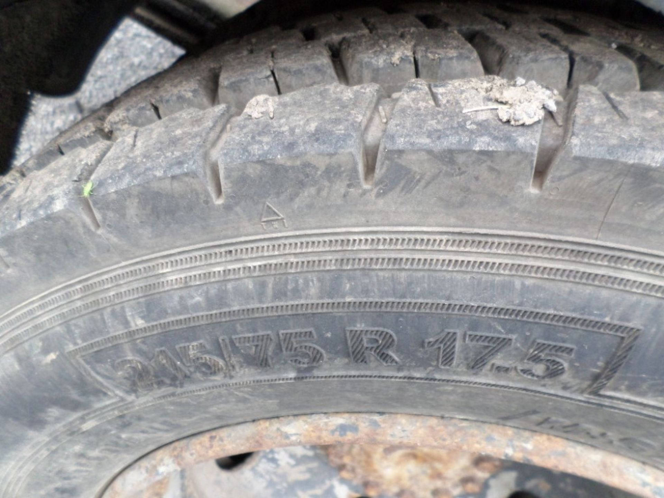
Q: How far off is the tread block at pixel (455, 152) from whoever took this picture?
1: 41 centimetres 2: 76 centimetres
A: 1: 41 centimetres
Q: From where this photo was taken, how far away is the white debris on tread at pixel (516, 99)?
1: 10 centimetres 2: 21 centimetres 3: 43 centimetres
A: 3: 43 centimetres
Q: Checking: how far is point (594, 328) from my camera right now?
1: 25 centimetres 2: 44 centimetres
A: 2: 44 centimetres
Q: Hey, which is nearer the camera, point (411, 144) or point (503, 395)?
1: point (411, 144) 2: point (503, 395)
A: 1: point (411, 144)
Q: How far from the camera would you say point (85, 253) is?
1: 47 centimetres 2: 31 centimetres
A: 1: 47 centimetres
